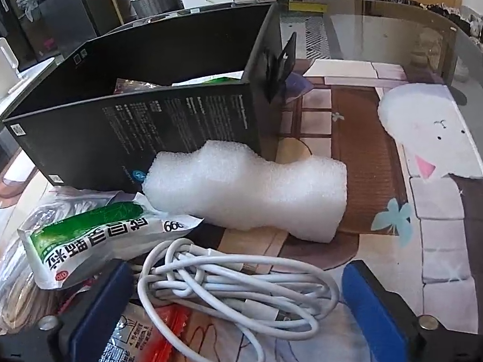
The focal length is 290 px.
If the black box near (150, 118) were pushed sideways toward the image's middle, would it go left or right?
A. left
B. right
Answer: B. right
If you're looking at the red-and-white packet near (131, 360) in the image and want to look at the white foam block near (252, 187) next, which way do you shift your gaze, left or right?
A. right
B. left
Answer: A. right
